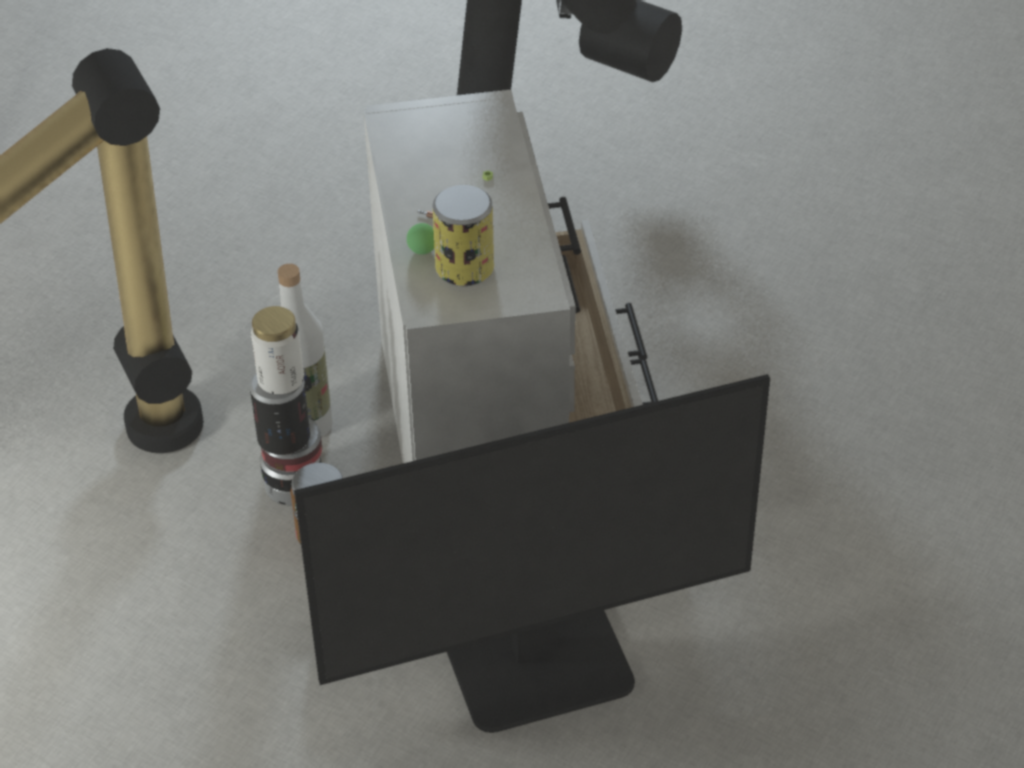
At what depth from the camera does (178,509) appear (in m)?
2.992

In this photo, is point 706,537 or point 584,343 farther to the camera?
point 584,343

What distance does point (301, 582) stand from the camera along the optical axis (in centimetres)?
289.5

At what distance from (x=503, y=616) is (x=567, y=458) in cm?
27.8

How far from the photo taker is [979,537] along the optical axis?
2935 mm

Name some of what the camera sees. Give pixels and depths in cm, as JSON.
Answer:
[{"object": "monitor", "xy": [533, 549], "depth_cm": 261.3}]

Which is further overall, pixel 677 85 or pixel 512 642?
pixel 677 85

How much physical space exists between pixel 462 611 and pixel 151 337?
0.625 m

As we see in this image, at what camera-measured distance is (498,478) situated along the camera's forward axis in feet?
8.206

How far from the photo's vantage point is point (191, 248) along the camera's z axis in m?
3.382

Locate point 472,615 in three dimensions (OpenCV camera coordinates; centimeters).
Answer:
(-5.0, 29.1, 266.5)

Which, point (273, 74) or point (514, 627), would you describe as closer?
point (514, 627)

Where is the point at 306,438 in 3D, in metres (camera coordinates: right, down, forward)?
(-0.283, 0.075, 2.920)

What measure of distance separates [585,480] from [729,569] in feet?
1.040

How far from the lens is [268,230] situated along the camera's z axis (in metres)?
3.410

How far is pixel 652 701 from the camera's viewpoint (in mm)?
2748

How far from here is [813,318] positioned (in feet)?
10.658

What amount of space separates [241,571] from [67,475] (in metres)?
0.322
